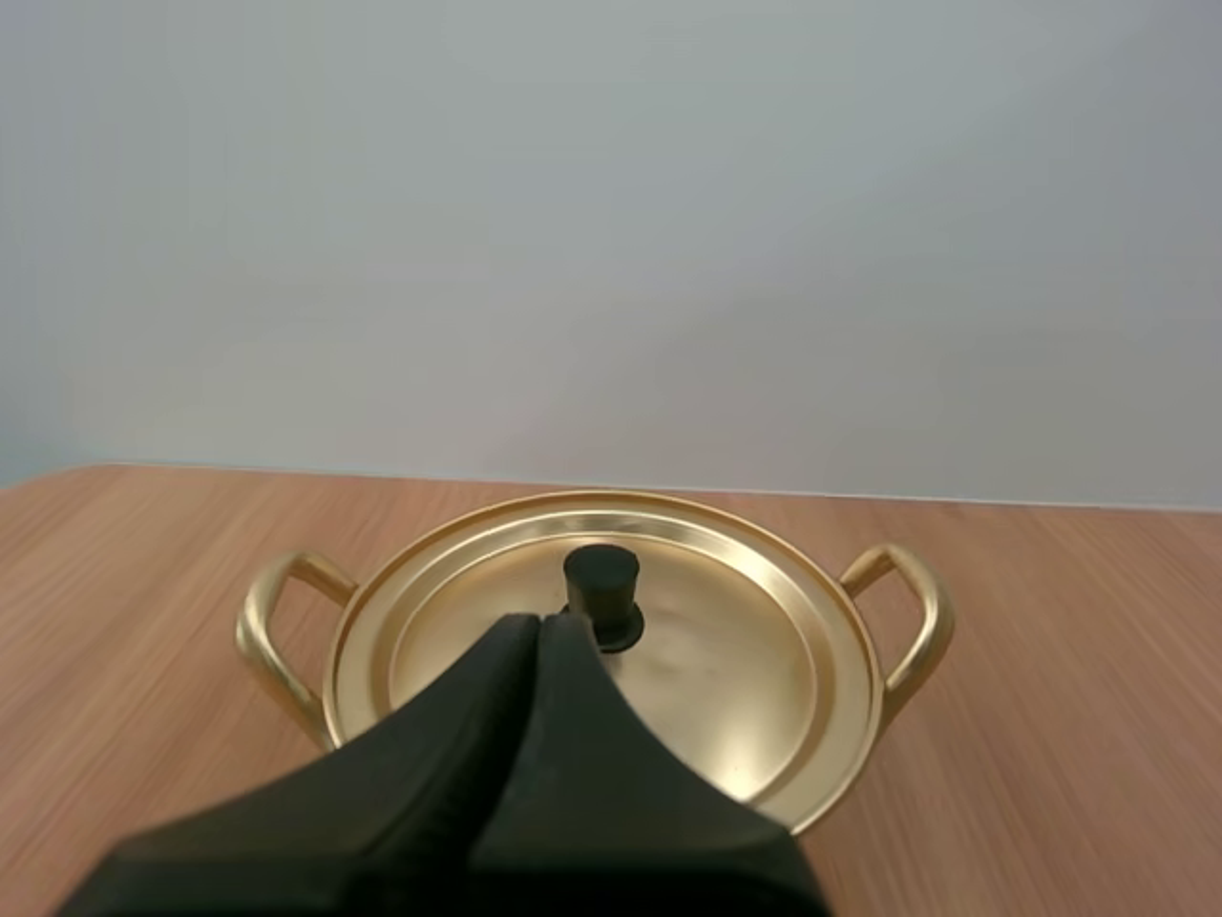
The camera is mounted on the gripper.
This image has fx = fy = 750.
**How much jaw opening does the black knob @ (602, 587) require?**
Looks like 2.0 centimeters.

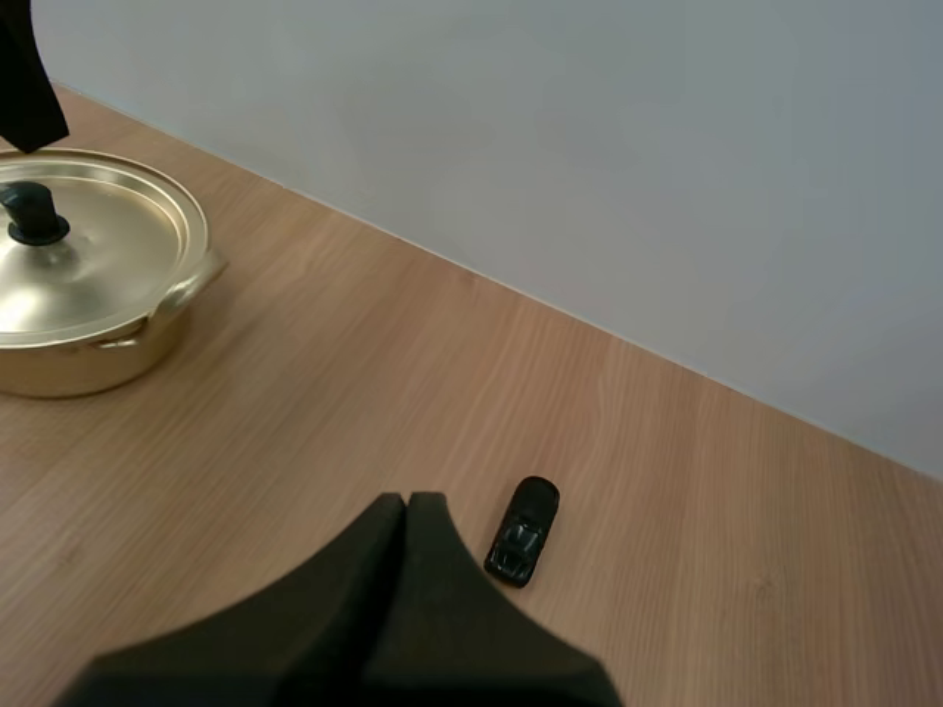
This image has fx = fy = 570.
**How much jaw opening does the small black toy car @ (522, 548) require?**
Looks like 2.8 centimeters.

